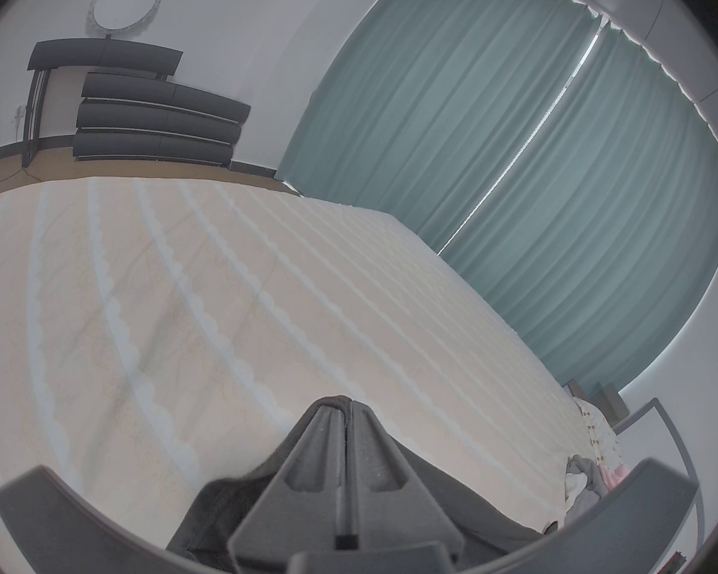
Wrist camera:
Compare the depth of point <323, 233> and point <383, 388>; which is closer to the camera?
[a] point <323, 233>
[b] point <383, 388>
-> b
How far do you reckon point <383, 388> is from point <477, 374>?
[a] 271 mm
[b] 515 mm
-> a
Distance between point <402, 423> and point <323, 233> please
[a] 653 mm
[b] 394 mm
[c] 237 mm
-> b
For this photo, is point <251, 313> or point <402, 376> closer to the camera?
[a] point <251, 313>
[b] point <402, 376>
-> a
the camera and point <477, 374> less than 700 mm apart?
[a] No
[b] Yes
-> b
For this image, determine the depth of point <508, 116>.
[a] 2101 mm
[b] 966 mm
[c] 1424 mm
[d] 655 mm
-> b
